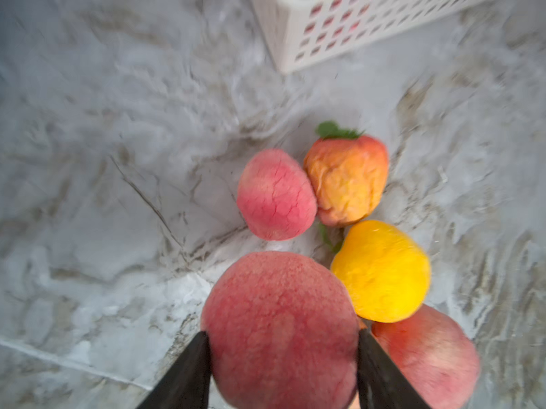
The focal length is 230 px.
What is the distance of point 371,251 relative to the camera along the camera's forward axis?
0.151 metres

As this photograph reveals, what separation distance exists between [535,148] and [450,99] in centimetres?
11.3

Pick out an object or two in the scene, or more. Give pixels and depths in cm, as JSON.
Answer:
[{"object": "round pink-blushed peach", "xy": [279, 301], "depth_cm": 8.4}]

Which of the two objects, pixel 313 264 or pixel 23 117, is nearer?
pixel 313 264

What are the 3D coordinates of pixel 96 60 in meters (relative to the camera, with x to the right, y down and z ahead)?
(-0.143, -0.110, 0.199)

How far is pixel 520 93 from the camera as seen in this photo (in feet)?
0.789

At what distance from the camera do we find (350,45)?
0.207 metres

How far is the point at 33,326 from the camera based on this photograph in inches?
7.31

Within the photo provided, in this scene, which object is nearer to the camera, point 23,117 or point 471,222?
point 23,117

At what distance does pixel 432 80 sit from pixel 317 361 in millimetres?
271

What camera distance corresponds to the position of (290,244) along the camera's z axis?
0.680ft

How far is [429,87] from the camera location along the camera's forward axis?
0.752 feet

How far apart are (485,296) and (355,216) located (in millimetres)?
191

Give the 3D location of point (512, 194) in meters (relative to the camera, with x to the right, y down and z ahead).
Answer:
(0.257, -0.010, 0.235)

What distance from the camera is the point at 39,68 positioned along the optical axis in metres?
0.195

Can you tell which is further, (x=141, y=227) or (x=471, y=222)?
(x=471, y=222)

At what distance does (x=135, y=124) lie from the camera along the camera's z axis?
0.655ft

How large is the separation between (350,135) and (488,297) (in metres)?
0.227
